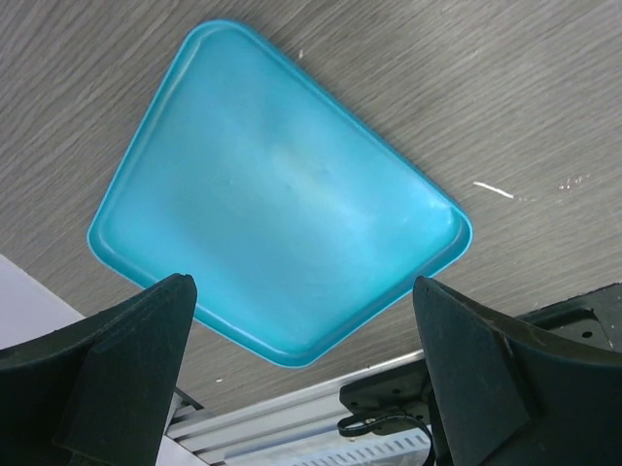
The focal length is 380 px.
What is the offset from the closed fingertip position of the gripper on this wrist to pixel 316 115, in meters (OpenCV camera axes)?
(0.006, -0.080, 0.047)

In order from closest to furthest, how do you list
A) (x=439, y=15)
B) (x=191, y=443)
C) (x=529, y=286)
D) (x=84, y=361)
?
1. (x=84, y=361)
2. (x=439, y=15)
3. (x=529, y=286)
4. (x=191, y=443)

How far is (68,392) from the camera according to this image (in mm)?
71

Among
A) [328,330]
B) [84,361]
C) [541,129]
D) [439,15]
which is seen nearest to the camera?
[84,361]

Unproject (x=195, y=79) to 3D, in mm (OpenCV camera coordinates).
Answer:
(-59, -80, 193)

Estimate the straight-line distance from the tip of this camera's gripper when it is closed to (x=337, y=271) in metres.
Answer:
0.107

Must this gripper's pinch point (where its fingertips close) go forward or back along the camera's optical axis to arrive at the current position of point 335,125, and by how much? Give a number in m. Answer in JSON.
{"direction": "forward", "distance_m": 0.049}

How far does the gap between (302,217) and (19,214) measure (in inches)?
7.73

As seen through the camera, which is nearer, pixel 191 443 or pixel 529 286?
pixel 529 286

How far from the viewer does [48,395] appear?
0.214ft

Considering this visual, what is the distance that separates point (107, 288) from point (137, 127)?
14.1 centimetres

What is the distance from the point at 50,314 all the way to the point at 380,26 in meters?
0.342

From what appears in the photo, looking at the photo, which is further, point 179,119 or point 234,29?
point 179,119

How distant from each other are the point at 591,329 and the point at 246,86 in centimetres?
26.8

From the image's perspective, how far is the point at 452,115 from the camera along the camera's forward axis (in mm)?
189

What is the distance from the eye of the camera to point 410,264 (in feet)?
0.800

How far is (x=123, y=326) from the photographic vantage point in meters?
0.092

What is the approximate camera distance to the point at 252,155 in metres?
0.214

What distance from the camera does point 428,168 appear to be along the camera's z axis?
0.206 m

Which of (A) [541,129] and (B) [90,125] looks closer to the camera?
(A) [541,129]

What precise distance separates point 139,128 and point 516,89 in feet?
0.625

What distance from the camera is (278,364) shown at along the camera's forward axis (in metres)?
0.302

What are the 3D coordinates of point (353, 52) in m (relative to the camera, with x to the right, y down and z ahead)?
(0.019, -0.086, 0.178)

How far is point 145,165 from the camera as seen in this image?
0.225m

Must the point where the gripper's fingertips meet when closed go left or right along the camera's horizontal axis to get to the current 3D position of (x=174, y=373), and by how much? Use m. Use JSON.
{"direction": "left", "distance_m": 0.043}

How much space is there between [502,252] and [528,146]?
0.068 metres

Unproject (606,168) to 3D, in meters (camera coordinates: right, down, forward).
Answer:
(0.152, -0.034, 0.194)
